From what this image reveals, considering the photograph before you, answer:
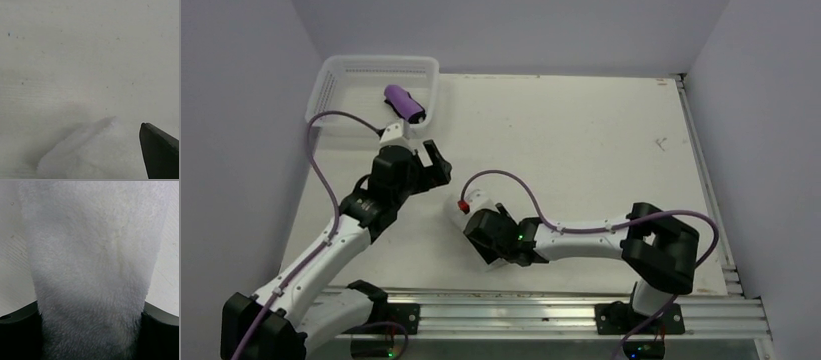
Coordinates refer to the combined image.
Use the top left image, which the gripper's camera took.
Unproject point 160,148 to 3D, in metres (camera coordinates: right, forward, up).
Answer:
(0.033, 0.114, -0.027)

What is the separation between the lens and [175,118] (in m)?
0.391

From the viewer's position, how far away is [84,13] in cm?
34.6

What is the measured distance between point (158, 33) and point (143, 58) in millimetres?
57

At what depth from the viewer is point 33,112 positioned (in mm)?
296

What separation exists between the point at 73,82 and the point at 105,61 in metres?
0.059

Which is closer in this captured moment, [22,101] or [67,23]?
[22,101]

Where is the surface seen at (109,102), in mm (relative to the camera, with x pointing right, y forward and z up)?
(28, 344, -18)

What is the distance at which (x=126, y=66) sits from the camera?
0.365 meters

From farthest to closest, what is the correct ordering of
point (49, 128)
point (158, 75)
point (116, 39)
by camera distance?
1. point (158, 75)
2. point (116, 39)
3. point (49, 128)

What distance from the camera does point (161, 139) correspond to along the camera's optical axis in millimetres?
116

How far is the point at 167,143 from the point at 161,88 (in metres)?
0.288

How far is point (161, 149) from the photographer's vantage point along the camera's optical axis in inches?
4.40

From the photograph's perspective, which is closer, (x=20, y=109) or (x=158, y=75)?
(x=20, y=109)

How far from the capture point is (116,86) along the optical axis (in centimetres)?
35.3

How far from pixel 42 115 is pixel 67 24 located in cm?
12.9

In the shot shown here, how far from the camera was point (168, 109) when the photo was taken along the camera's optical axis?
15.25 inches
